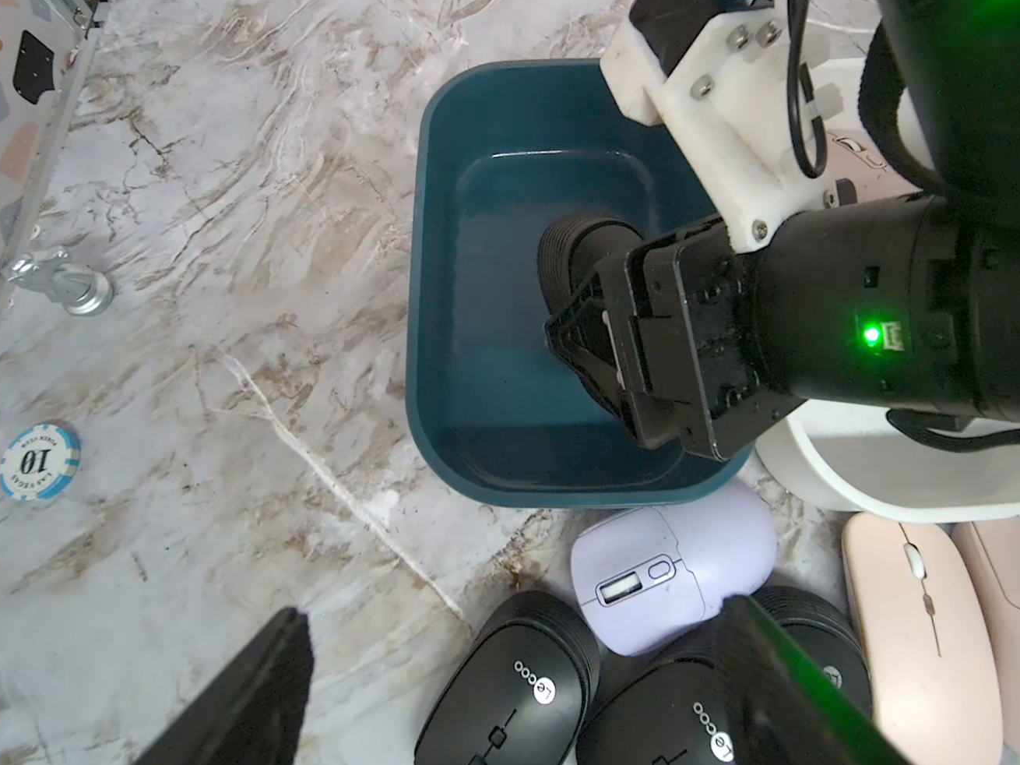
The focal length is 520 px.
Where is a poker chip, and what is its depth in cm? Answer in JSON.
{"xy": [37, 459], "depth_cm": 29.6}
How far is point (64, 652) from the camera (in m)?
0.267
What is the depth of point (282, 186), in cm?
36.6
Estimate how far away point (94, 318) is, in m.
0.334
